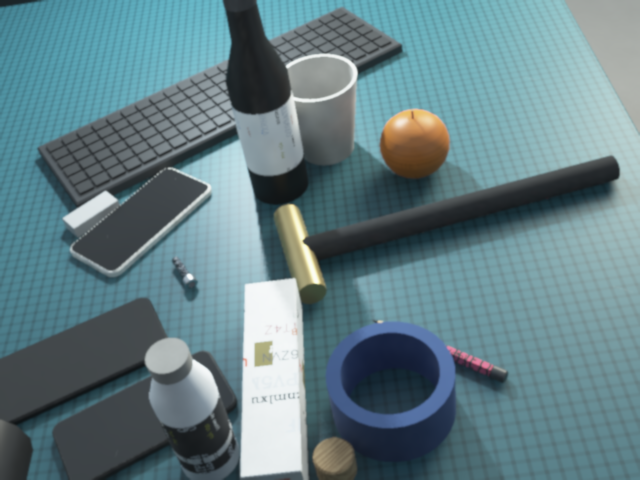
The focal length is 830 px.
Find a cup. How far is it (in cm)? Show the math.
Pixel: (328, 114)
Endpoints: (318, 55), (339, 161)
Size in the image = sqrt((339 - 318)**2 + (161 - 55)**2) = 108 px
Real size ~ 11.4 cm
Distance from the camera = focal length * real size / size in the image = 830 * 11.4 / 108 = 87.6 cm
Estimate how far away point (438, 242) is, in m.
0.786
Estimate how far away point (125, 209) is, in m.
0.869
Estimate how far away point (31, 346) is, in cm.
75.1
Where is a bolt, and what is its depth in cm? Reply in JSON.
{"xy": [186, 276], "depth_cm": 78.2}
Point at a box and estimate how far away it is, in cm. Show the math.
Pixel: (273, 384)
Endpoints: (243, 379), (303, 379)
Size in the image = 303 - 243 = 60 px
Real size ~ 4.7 cm
Distance from the camera = focal length * real size / size in the image = 830 * 4.7 / 60 = 65.0 cm
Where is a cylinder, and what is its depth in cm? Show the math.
Pixel: (335, 460)
Endpoints: (313, 459), (354, 459)
Size in the image = 354 - 313 = 41 px
Real size ~ 3.0 cm
Distance from the camera = focal length * real size / size in the image = 830 * 3.0 / 41 = 60.7 cm
